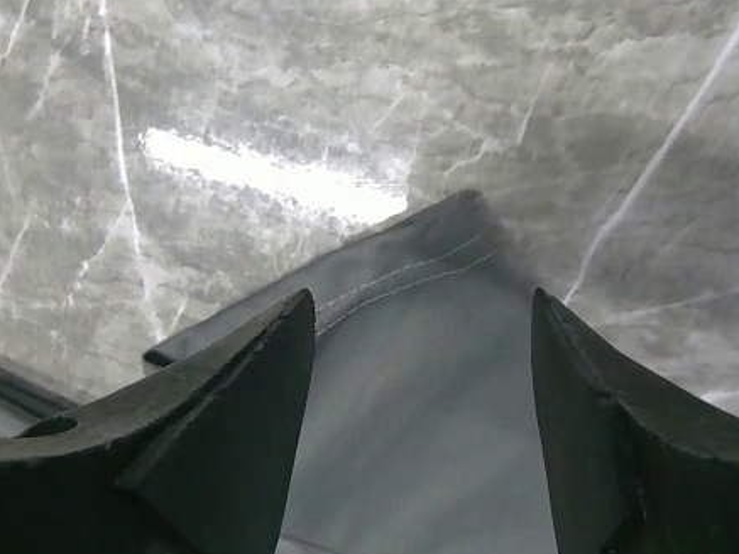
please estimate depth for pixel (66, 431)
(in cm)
approximately 7.8 cm
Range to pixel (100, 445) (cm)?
approximately 6.9 cm
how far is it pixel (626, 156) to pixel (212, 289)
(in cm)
approximately 12.9 cm
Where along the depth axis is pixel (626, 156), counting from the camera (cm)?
approximately 15.1 cm
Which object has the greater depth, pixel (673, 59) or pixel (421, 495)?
pixel (421, 495)
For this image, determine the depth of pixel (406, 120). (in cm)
approximately 16.7 cm
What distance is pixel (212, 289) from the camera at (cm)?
approximately 21.2 cm
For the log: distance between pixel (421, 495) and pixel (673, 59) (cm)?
approximately 15.1 cm
